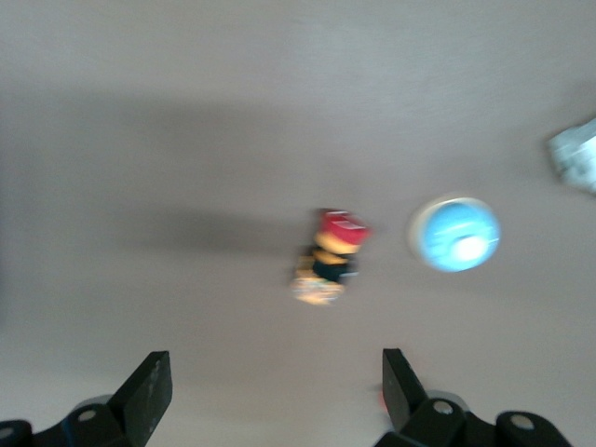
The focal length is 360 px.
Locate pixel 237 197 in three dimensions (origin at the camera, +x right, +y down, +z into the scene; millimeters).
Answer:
(-52, -23, 302)

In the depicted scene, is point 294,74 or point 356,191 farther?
point 356,191

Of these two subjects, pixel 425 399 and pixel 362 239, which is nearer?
pixel 425 399

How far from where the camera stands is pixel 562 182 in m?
0.303

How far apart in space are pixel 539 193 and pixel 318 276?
0.203 m

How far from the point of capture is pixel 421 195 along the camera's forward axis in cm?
30.5

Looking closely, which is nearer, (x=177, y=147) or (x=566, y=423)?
(x=177, y=147)

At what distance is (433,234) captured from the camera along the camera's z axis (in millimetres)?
291

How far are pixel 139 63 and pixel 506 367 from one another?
436mm

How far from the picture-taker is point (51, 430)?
105 mm

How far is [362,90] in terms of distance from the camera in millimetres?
276

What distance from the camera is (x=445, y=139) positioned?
0.290 m

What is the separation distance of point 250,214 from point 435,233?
15.3 cm

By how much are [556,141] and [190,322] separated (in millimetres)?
354

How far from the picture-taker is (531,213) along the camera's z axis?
31.2 centimetres

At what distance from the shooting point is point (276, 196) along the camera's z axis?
30.2 cm

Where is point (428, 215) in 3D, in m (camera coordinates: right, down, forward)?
(0.109, -0.008, 0.305)

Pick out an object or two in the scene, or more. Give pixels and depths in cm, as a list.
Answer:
- blue bell (455, 233): 28.2 cm
